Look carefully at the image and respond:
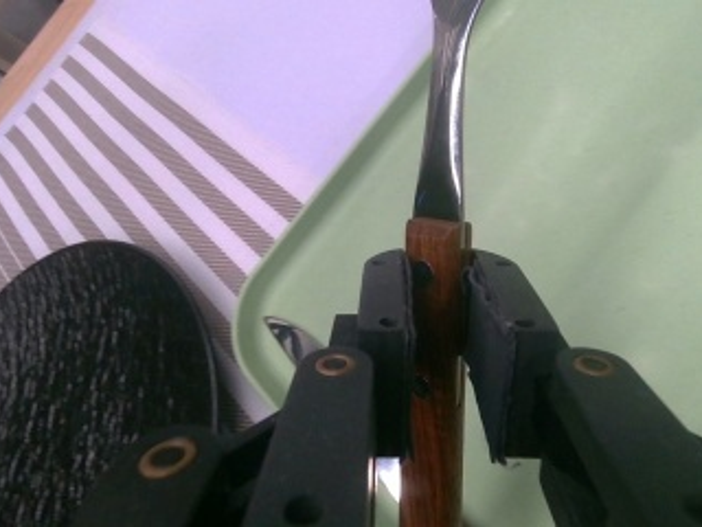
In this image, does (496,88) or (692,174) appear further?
(496,88)

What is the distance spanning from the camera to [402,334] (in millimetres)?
75

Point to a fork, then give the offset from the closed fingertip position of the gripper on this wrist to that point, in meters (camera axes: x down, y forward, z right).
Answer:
[439, 319], offset (0.004, -0.019, -0.001)

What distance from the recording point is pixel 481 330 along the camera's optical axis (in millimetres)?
83

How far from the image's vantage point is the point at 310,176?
0.244m

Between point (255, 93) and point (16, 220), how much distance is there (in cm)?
20.1

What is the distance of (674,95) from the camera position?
173 mm

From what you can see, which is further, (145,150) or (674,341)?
(145,150)

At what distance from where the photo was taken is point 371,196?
0.722 ft

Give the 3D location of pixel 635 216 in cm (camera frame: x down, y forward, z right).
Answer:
(-1.7, 16.7, 10.5)

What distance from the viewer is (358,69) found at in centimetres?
25.1

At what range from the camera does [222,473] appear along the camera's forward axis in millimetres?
59

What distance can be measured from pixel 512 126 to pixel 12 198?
34.8cm

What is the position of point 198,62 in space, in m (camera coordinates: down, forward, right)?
(-0.128, 0.311, -0.096)

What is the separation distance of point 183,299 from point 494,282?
175 mm

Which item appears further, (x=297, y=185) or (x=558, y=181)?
(x=297, y=185)

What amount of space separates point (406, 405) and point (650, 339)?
0.123 m

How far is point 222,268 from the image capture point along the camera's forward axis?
25.1 cm
